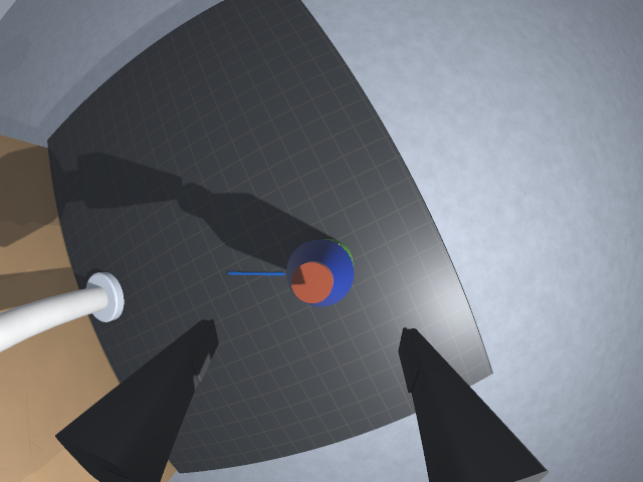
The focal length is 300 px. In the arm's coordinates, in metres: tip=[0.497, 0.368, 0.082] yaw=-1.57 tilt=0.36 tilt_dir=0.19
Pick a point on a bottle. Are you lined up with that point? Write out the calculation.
Bottle: at (316, 275)
Spot straight below the gripper: (323, 299)
Gap right in the picture ≈ -0.002 m
Gap up in the picture ≈ 0.025 m
Picture right, in the arm's axes = (cos(yaw), sin(yaw)) = (cos(-1.57), sin(-1.57)) = (0.001, -1.000)
Picture up, in the arm's axes = (-sin(yaw), cos(yaw)) = (1.000, 0.001)
Move = gap right × picture right + gap up × picture up = -0.002 × (0.001, -1.000) + 0.025 × (1.000, 0.001) = (0.025, 0.002) m
New position = tip + move = (0.497, 0.368) + (0.025, 0.002) = (0.522, 0.370) m
Length of the move = √(0.025² + 0.002²) = 0.025 m
Lined up (within 0.02 m)? 0.025 ≥ 0.02, so no
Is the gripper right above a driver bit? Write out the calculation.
Driver bit: at (256, 273)
Spot straight below the gripper: (323, 299)
Gap right in the picture ≈ -0.107 m
Gap up in the picture ≈ -0.001 m
Picture right, in the arm's axes = (cos(yaw), sin(yaw)) = (cos(-1.57), sin(-1.57)) = (0.001, -1.000)
Picture up, in the arm's axes = (-sin(yaw), cos(yaw)) = (1.000, 0.001)
Move = gap right × picture right + gap up × picture up = -0.107 × (0.001, -1.000) + (-0.001) × (1.000, 0.001) = (-0.001, 0.107) m
New position = tip + move = (0.497, 0.368) + (-0.001, 0.107) = (0.496, 0.475) m
Length of the move = √((-0.001)² + 0.107²) = 0.107 m
Lined up (within 0.02 m)? 0.107 ≥ 0.02, so no
